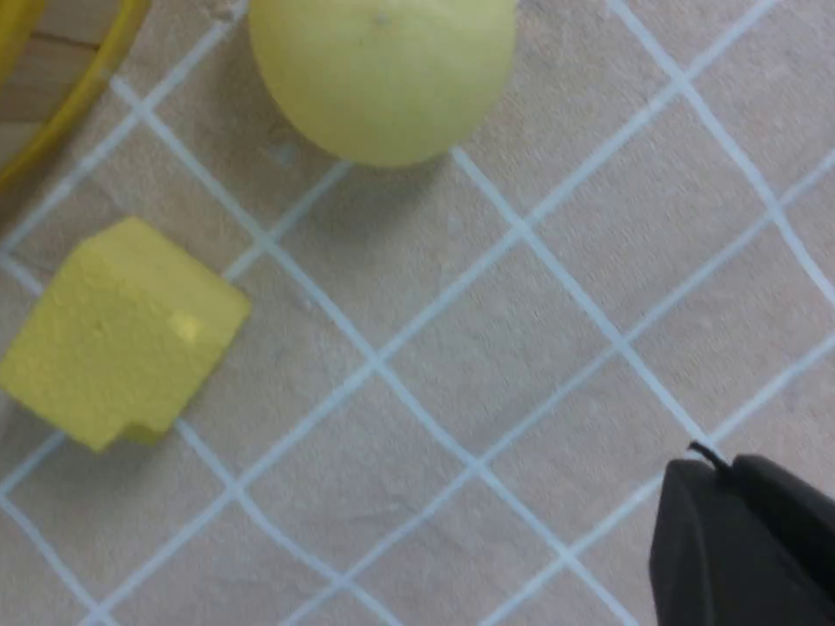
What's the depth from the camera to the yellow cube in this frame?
16 cm

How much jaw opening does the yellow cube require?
4 cm

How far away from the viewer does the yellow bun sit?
16 cm

